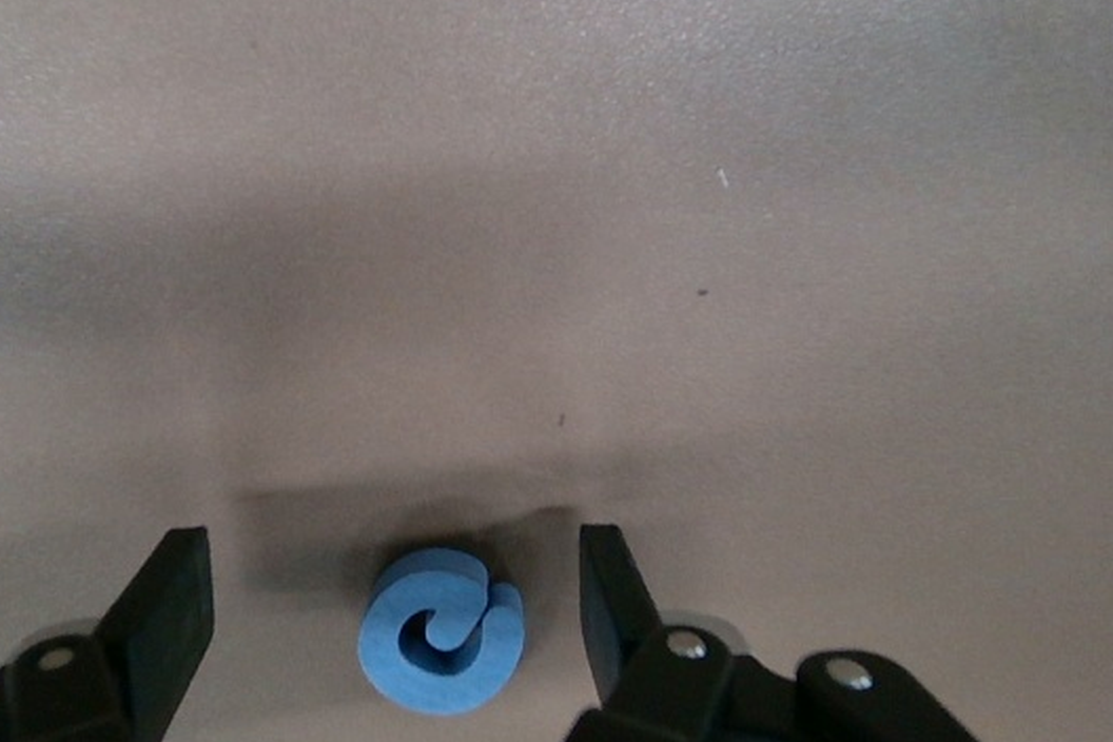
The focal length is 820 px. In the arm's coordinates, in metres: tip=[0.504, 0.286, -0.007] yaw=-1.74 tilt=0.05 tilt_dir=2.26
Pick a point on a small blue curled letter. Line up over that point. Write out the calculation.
Small blue curled letter: pixel (439, 631)
Where the gripper would land: (393, 555)
Error right in the picture ≈ 0.010 m
Error up in the picture ≈ -0.009 m
Picture right, in the arm's axes = (cos(yaw), sin(yaw)) = (cos(-1.74), sin(-1.74)) = (-0.168, -0.986)
Picture up, in the arm's axes = (-sin(yaw), cos(yaw)) = (0.986, -0.168)
Move = error right · picture right + error up · picture up = 0.010 · (-0.168, -0.986) + (-0.009) · (0.986, -0.168) = (-0.011, -0.008) m
Target = tip + move = (0.504, 0.286) + (-0.011, -0.008) = (0.493, 0.278) m
Length of the move = √((-0.011)² + (-0.008)²) = 0.014 m
Lined up before the move (within 0.02 m)? 0.014 < 0.02, so yes
